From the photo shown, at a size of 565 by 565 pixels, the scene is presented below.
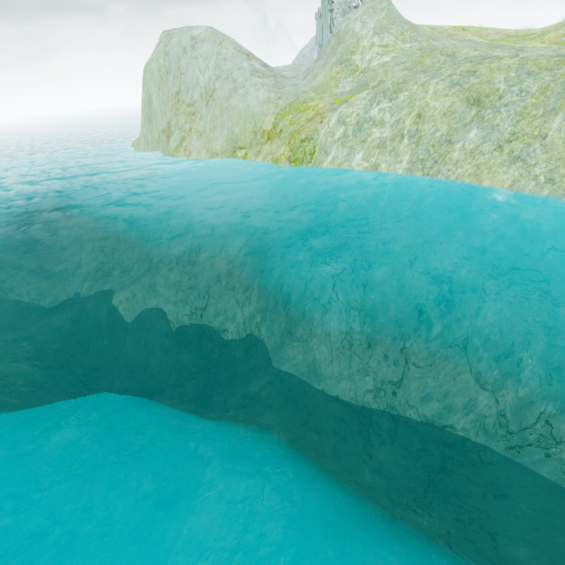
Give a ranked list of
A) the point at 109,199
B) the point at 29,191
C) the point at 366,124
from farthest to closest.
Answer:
the point at 29,191 > the point at 109,199 > the point at 366,124

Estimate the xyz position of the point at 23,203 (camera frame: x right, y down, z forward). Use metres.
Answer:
(-27.50, -8.39, 29.98)

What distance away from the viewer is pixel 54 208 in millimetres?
30141

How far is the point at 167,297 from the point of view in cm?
1658

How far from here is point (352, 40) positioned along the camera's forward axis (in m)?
18.8

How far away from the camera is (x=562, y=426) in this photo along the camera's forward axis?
25.7 feet

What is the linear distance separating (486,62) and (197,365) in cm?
2015

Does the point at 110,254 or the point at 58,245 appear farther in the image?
the point at 58,245

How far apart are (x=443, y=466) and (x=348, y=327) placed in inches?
212

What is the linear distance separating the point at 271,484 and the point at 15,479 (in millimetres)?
4267

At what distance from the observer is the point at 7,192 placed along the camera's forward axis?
29969 mm

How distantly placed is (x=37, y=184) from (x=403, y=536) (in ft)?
142

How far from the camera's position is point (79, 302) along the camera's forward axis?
18.4m

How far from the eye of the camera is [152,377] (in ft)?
53.5

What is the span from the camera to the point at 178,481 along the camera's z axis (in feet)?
15.9

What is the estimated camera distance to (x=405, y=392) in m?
10.5

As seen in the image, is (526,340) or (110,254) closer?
(526,340)

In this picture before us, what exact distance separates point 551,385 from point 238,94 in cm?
2276

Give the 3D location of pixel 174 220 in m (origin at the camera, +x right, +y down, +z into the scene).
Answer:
(-7.35, -4.23, 19.19)

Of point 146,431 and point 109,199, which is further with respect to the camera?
point 109,199

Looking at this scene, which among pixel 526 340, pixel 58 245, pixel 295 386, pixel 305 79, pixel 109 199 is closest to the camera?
pixel 526 340

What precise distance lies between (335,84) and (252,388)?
61.3ft

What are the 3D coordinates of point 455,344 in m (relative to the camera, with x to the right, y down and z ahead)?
(5.86, 2.11, 9.59)
